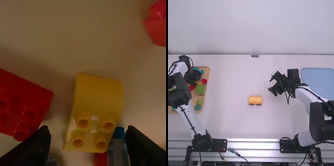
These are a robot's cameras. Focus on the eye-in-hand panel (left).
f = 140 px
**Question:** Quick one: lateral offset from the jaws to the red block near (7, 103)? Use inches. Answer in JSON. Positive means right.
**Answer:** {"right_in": -1.8}

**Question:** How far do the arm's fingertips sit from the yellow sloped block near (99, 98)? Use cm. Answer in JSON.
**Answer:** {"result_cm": 2.9}

